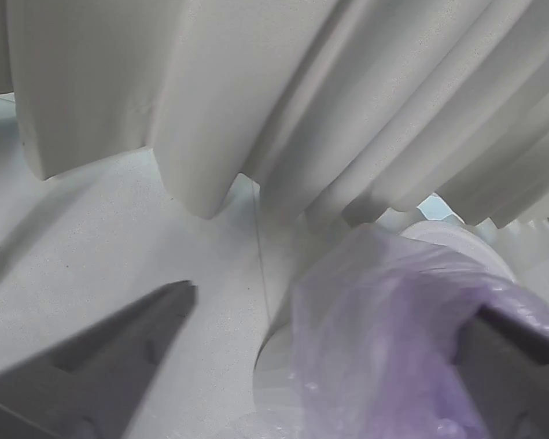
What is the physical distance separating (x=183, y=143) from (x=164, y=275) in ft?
0.57

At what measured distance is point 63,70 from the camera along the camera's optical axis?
24.1cm

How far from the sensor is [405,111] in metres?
0.26

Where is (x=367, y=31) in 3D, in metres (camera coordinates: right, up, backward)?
(0.084, 0.165, -0.223)

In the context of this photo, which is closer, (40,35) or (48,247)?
(40,35)

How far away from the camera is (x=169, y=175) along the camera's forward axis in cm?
37.1

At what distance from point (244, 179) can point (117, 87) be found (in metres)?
0.24

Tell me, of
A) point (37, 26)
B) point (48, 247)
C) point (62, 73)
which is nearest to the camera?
point (37, 26)

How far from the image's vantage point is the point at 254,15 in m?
0.19

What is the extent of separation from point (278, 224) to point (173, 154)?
0.635 ft

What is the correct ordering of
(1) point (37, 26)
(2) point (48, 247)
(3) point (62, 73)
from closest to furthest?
(1) point (37, 26)
(3) point (62, 73)
(2) point (48, 247)

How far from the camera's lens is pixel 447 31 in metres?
0.19

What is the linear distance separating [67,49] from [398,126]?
0.34 metres

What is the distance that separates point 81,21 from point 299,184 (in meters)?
0.31

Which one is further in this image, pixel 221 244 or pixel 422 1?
pixel 221 244

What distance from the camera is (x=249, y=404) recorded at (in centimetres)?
36.2

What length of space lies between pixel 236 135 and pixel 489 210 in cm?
65.8

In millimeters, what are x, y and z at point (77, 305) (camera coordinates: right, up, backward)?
(-229, -111, -328)

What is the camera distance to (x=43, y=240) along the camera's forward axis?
0.34 m

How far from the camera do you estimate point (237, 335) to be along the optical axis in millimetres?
382

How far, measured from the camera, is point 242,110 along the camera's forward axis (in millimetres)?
257

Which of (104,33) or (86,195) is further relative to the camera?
(86,195)

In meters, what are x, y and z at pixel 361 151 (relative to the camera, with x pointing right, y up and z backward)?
(0.096, 0.073, -0.317)
